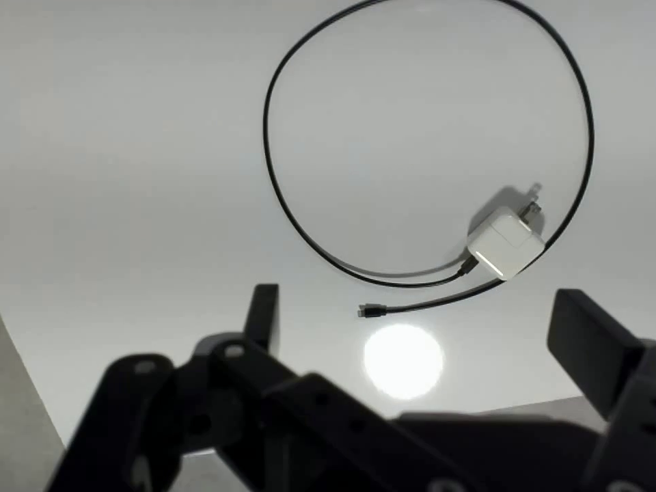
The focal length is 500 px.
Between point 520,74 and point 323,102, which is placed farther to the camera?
point 323,102

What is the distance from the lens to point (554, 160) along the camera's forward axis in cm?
40.5

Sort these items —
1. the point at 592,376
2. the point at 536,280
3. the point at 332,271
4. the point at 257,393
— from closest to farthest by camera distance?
the point at 257,393, the point at 592,376, the point at 536,280, the point at 332,271

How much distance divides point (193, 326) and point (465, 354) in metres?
0.277

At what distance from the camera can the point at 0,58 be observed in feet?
1.603

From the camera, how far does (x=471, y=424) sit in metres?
0.095

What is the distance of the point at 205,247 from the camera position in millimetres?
497

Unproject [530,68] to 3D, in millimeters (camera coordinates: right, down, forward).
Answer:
(157, -138, 390)

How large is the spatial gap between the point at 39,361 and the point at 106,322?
0.118 meters

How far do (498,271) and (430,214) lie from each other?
75 mm

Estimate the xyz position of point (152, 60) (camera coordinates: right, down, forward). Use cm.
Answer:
(-15.9, -16.8, 45.4)

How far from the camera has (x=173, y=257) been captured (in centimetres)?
50.9

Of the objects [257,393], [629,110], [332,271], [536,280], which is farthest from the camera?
[332,271]

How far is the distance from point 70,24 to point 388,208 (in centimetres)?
33.7

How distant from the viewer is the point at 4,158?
0.521m

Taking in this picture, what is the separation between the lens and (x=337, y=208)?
0.455 meters

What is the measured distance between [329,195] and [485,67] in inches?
6.53

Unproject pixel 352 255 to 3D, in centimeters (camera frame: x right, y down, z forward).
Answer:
(2.2, 0.9, 46.5)

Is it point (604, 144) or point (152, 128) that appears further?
point (152, 128)

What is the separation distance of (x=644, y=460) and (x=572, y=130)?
0.374 metres

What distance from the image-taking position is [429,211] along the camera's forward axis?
0.438 m

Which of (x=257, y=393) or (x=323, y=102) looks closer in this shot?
(x=257, y=393)

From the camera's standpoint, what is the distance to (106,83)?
47.1 centimetres
